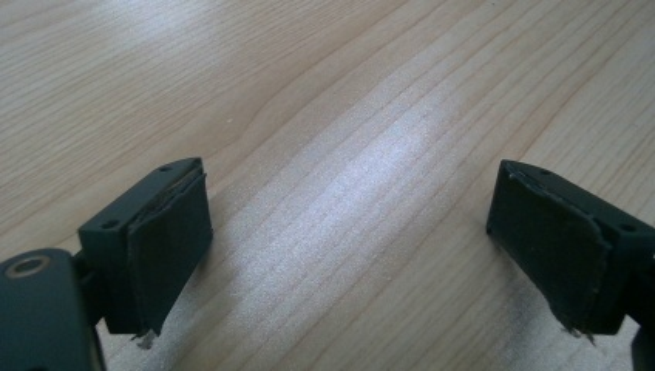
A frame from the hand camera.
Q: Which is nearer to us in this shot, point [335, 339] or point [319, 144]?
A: point [335, 339]
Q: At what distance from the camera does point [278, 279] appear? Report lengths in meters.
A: about 0.097 m
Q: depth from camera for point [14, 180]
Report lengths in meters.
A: about 0.107 m
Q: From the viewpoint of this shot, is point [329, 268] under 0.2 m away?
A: yes
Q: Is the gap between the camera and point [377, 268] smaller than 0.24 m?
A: yes
